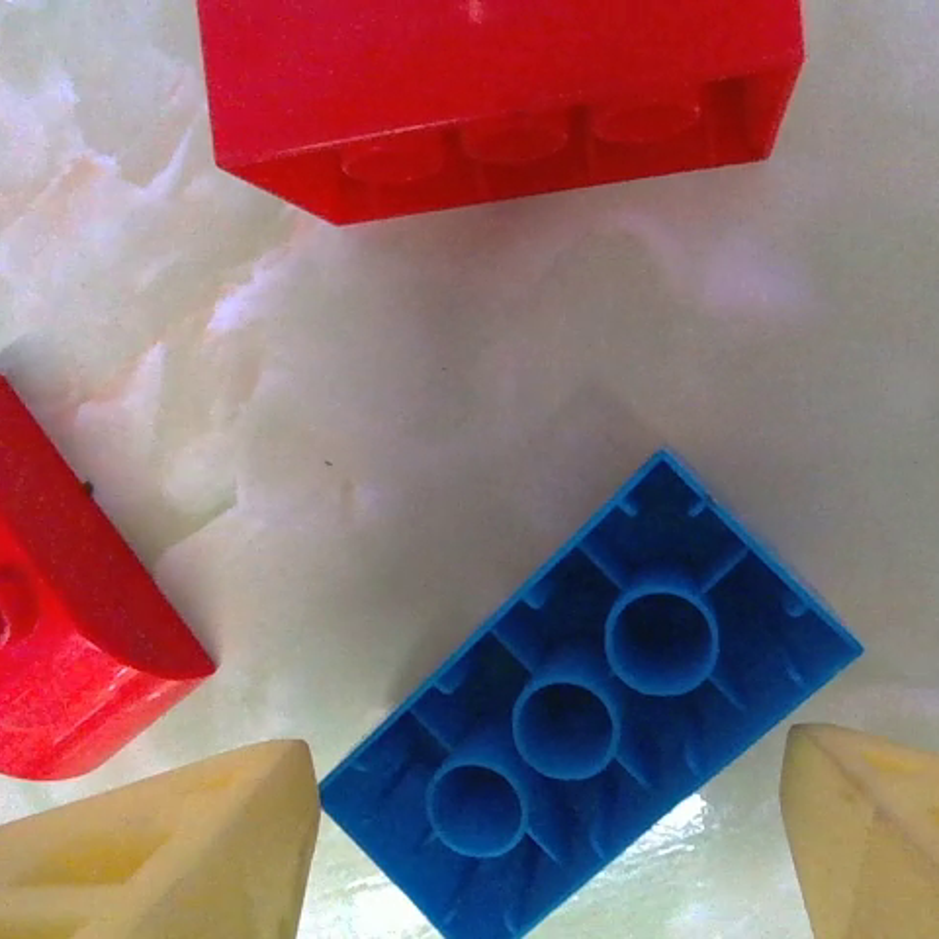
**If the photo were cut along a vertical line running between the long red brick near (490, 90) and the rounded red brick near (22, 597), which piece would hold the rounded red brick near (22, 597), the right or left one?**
left

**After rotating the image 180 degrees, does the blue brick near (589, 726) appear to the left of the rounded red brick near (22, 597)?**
yes

